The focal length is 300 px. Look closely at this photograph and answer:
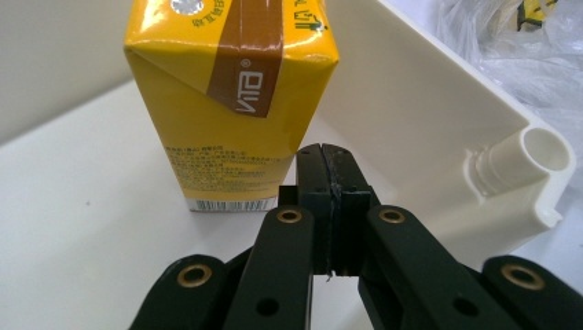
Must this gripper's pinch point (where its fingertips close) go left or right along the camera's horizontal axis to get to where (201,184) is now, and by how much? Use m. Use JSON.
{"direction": "left", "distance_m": 0.046}

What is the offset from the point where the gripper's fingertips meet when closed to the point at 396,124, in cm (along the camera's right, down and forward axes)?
(3.9, -2.1, 2.8)

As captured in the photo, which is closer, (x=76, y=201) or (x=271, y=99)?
(x=271, y=99)

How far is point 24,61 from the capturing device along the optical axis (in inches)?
5.24

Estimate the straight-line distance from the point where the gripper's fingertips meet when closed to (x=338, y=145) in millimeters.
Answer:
67

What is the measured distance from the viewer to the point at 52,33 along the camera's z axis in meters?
0.13

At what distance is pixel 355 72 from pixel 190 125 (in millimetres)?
86

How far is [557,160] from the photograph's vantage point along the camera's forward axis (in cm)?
9.5

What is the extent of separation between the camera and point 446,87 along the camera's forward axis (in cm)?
11.2

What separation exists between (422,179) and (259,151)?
9.3cm

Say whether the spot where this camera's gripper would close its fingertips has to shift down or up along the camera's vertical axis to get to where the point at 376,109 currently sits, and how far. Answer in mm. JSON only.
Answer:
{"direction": "up", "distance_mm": 29}

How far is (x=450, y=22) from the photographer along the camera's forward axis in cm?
19.3

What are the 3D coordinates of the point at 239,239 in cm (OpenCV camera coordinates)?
(-2.6, 3.7, 14.9)

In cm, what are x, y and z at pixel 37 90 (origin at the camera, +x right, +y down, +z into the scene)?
(-12.5, -3.7, 14.6)

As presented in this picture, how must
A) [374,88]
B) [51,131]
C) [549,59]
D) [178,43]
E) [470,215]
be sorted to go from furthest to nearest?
1. [549,59]
2. [51,131]
3. [374,88]
4. [470,215]
5. [178,43]

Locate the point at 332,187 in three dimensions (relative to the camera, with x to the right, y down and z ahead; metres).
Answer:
(0.011, 0.006, 0.083)

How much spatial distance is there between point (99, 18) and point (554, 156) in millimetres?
195

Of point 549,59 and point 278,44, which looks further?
point 549,59

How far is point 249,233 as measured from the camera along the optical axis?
15.2cm

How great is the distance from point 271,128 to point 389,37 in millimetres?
67

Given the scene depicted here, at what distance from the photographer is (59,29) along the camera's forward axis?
134 mm

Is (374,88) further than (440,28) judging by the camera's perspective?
No

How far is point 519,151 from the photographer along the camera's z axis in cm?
9.5

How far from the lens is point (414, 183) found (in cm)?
15.0

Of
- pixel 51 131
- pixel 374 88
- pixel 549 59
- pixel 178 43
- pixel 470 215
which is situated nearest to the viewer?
pixel 178 43

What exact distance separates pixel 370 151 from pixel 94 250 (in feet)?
0.48

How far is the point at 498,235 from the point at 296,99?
8.4 cm
